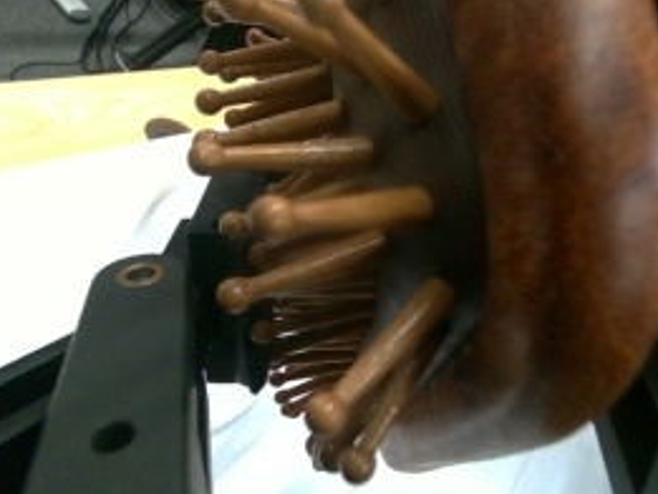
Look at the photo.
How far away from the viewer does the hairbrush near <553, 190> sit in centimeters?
5.4 centimetres
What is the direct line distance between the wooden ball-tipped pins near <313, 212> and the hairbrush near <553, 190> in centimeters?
3.0 centimetres
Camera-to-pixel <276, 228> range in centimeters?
6.9 centimetres
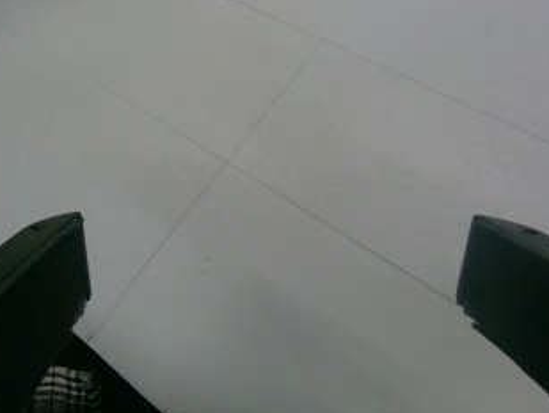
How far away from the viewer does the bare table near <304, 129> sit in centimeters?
20.5 centimetres
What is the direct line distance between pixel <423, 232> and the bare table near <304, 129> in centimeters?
7.7 centimetres
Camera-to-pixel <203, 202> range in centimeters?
19.2 centimetres
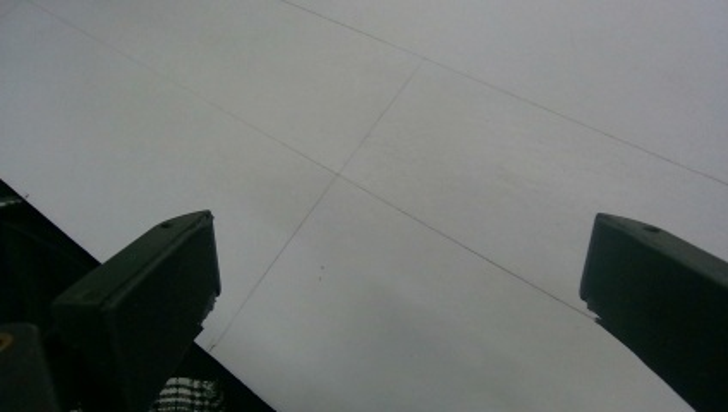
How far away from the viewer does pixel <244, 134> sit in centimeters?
22.2 centimetres
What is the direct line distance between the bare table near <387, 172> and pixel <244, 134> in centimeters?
8.9 centimetres
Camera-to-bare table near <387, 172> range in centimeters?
20.3 centimetres
